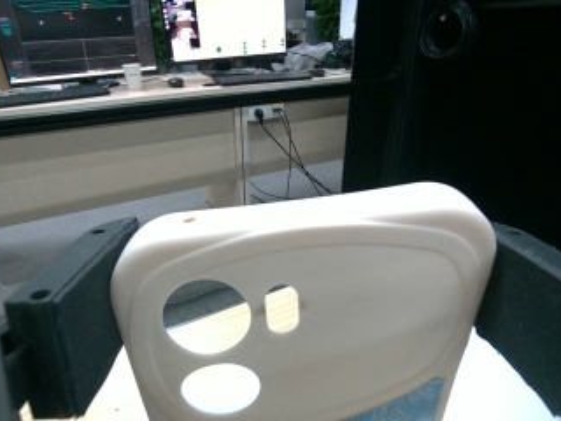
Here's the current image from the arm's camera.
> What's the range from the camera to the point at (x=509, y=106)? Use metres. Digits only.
1.12
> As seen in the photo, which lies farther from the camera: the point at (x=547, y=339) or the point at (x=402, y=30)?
point at (x=402, y=30)
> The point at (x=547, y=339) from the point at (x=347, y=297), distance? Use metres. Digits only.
0.04
